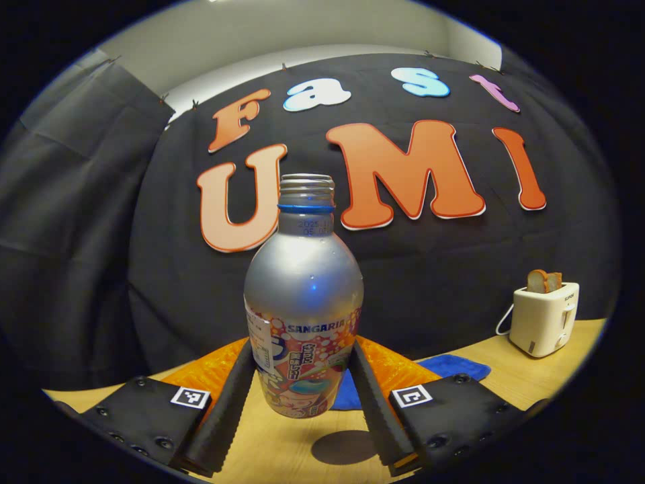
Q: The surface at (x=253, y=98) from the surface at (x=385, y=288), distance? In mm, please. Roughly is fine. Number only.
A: 845
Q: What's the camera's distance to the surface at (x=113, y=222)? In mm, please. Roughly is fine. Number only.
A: 454
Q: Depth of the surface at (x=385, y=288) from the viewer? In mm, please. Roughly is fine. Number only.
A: 416
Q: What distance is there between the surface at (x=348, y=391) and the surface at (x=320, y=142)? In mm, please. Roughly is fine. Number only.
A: 629
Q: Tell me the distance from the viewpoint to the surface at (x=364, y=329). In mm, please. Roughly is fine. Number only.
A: 413
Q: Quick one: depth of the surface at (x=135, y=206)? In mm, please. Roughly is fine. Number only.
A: 562
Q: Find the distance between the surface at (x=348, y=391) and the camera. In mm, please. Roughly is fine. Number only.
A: 291
